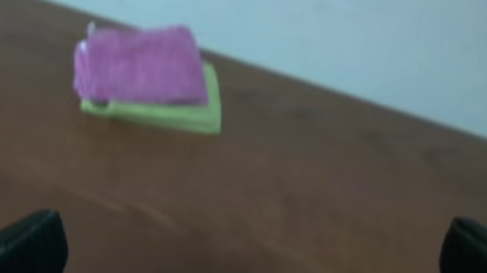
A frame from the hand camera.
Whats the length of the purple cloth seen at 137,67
Approximately 15.5 cm.
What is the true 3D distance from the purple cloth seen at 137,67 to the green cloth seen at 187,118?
They're about 9.0 cm apart.
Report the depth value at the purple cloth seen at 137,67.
The camera is 50.8 cm from the purple cloth seen at 137,67.
